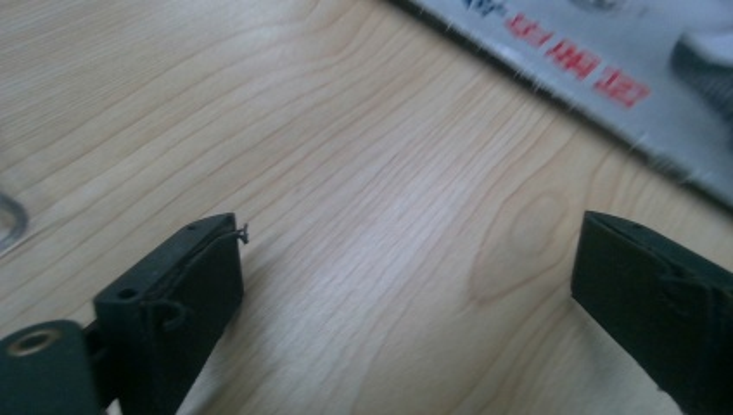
Q1. depth check: pixel (687, 251) beyond pixel (552, 315)?
A1. No

Q2. Compared to pixel (9, 296), how much farther from the lens is pixel (562, 59)? Report lengths in inches. Round it. Write numbers in words.
A2. Two inches

Q3. What's the camera's distance to pixel (614, 25)? Report lengths in inches. Round it. Write numbers in words.
A3. Six inches

Q4. Pixel (497, 327) and pixel (215, 303): which one is nearer to the camera?
A4. Pixel (215, 303)

Q5. What's the length of the vector from pixel (215, 303) to pixel (497, 327)? Report lengths in inches. Round it. Write numbers in words.
A5. Three inches

Q6. Measure how far pixel (614, 25) and pixel (687, 251) are from each other. Report lengths in inches. Round it. Write numbers in words.
A6. Five inches

Q7. Give me the direct distance from pixel (562, 59) to pixel (552, 315). Report lengths in inches. Round it. Write numbers in words.
A7. Four inches

